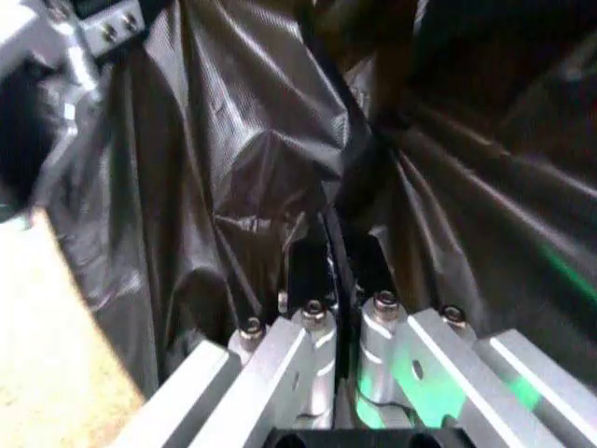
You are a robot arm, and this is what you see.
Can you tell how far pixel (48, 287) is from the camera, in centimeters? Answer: 46.6
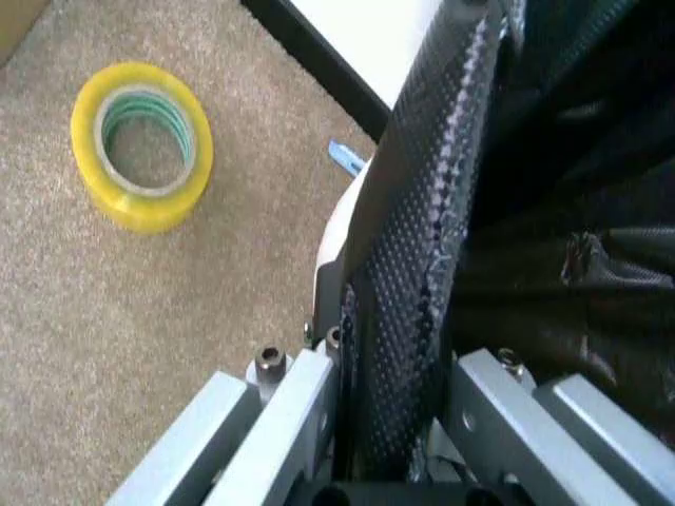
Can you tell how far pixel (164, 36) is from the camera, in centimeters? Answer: 39.0
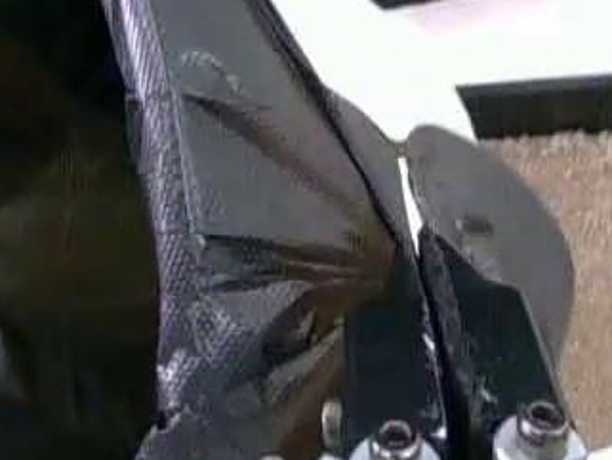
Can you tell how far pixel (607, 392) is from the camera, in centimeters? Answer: 46.0
